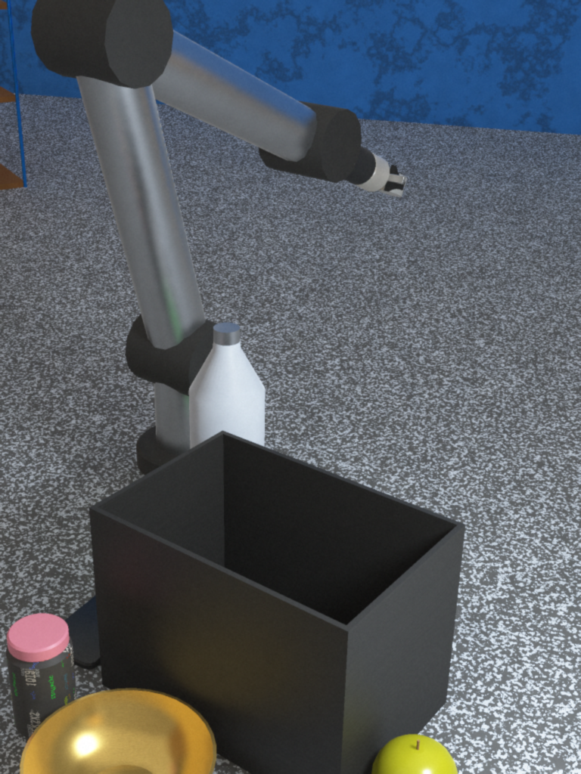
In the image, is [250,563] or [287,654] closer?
[287,654]

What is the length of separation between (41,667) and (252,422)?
36.1 cm

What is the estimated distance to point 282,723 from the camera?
37.75 inches

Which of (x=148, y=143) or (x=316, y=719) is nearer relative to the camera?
(x=316, y=719)

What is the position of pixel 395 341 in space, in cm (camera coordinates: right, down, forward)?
(19.2, -8.4, 195.0)

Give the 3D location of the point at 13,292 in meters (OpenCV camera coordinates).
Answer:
(-0.554, -0.190, 2.134)

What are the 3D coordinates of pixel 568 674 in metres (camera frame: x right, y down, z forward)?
(0.300, 0.311, 1.149)

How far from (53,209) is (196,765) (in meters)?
1.900

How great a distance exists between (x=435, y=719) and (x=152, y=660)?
0.294 meters

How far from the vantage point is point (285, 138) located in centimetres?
148.1

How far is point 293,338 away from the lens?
1953 millimetres

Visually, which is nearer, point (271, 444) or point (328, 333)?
point (271, 444)

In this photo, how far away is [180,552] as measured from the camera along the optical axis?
962mm

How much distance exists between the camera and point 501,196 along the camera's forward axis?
2826mm

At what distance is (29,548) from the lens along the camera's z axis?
134.0 cm

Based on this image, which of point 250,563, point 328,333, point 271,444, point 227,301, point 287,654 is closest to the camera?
point 287,654

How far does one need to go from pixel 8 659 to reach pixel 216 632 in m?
0.208

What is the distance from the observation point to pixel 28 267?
7.421 feet

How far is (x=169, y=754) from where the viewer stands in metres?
1.018

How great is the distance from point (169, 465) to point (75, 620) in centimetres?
24.1

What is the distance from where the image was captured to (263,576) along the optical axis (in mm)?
1203

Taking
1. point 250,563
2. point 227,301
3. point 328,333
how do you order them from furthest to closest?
1. point 227,301
2. point 328,333
3. point 250,563

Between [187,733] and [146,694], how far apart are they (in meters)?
0.057
